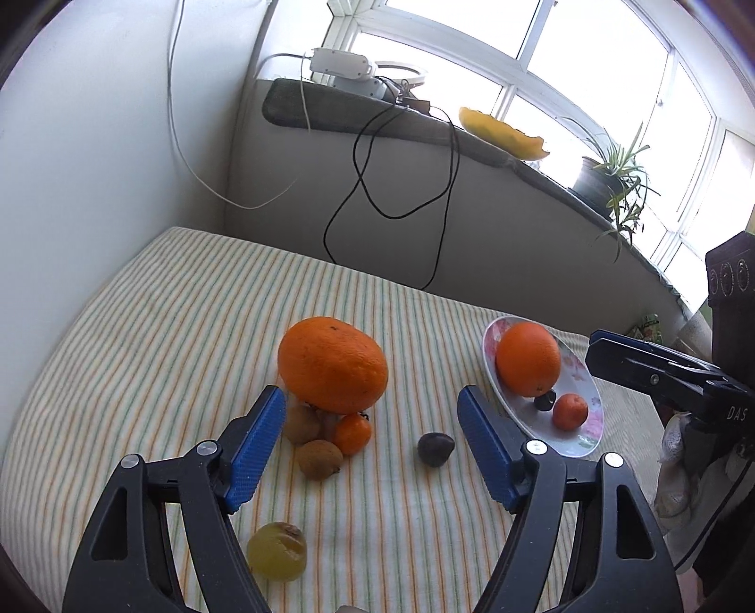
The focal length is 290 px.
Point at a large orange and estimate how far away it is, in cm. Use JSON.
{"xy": [331, 365], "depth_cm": 15.8}
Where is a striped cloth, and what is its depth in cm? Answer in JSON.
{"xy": [169, 354], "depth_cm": 18.1}
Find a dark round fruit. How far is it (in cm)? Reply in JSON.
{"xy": [436, 445], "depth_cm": 18.2}
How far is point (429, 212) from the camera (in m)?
0.490
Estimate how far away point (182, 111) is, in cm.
22.6
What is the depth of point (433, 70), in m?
0.854
